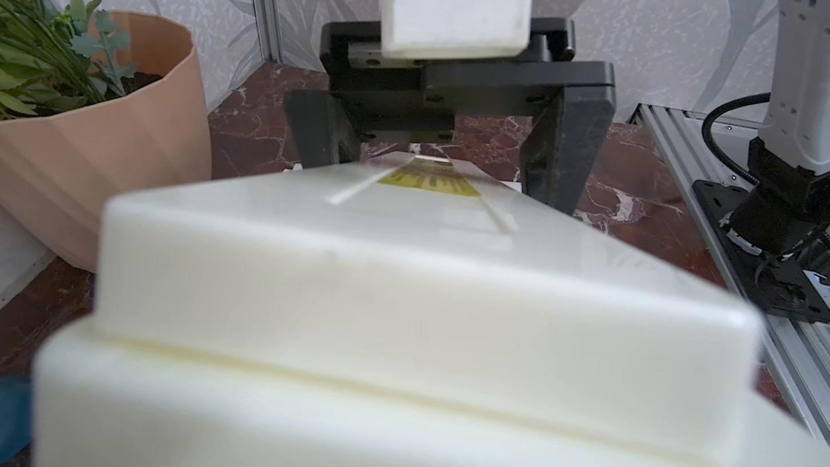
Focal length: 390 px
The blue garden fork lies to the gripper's left.
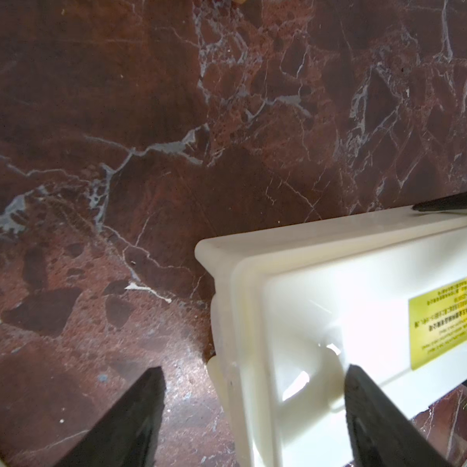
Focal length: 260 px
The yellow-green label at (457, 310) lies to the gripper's right.
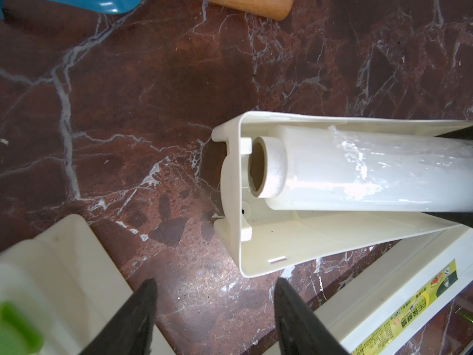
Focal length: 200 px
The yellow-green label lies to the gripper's right.
